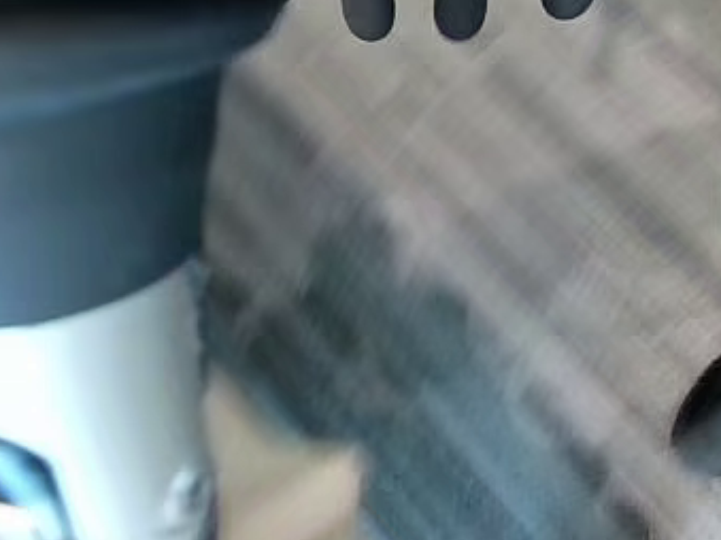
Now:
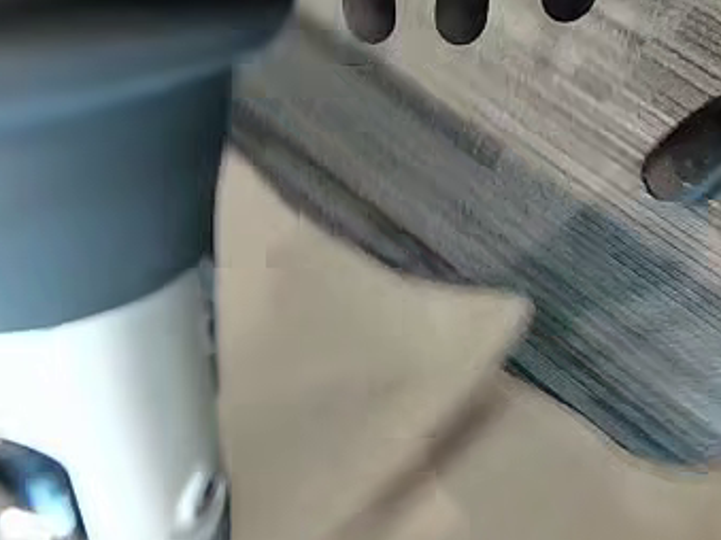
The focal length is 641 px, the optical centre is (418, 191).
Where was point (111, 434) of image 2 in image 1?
on the gripper
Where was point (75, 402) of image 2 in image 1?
on the gripper
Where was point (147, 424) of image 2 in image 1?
on the gripper
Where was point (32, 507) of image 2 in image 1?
on the gripper
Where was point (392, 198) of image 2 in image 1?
hidden
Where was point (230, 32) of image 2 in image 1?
on the gripper
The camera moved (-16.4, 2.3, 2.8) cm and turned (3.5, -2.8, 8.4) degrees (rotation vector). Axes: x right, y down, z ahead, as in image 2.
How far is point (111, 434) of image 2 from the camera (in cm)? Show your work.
In image 1: it moves with the camera, so can't triangulate
Depth by eye ≈ 6.7 cm
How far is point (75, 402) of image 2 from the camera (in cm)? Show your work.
In image 1: it moves with the camera, so can't triangulate
Depth by eye ≈ 6.4 cm
